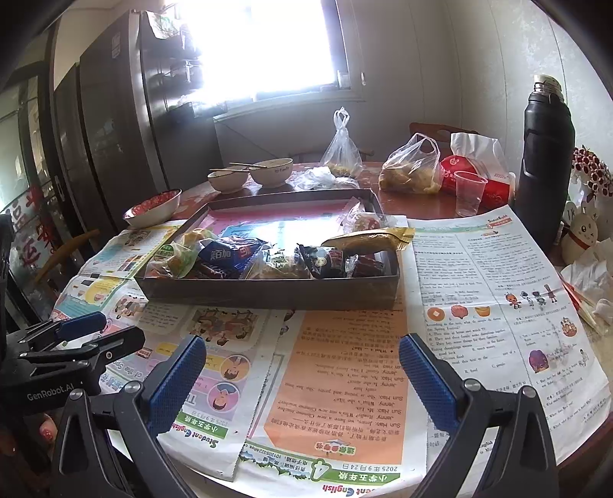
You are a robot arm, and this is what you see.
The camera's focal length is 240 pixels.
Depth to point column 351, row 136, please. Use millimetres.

Maybe 1196 millimetres.

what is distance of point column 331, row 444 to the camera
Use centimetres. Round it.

I'd say 12 centimetres.

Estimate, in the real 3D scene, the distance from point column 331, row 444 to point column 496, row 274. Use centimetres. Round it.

That's roughly 27 centimetres.

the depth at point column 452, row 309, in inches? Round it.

Roughly 8 inches.

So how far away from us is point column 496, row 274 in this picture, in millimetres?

Depth: 223 millimetres.

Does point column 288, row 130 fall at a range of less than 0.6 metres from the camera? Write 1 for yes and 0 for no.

0

